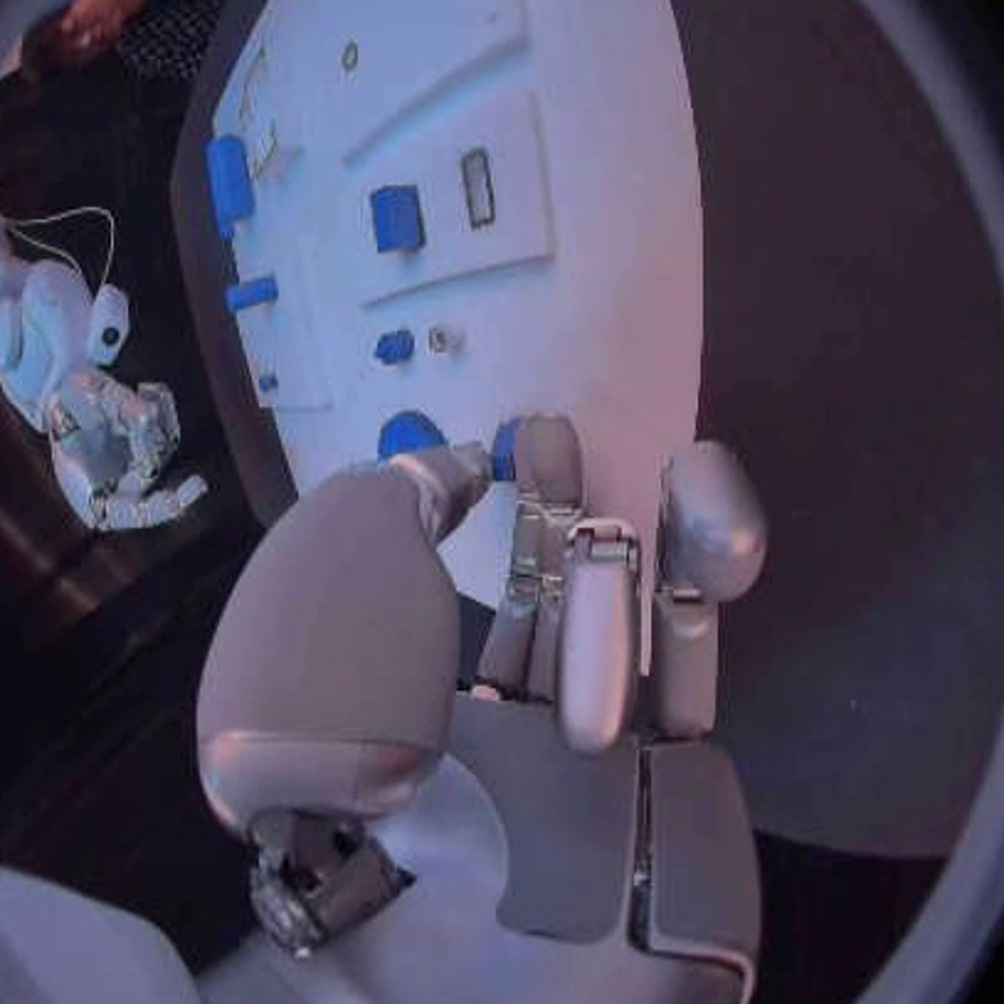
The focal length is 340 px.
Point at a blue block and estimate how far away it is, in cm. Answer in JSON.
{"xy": [395, 208], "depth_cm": 11.6}
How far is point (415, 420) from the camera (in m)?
0.187
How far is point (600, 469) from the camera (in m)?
0.135
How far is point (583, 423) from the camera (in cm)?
13.1
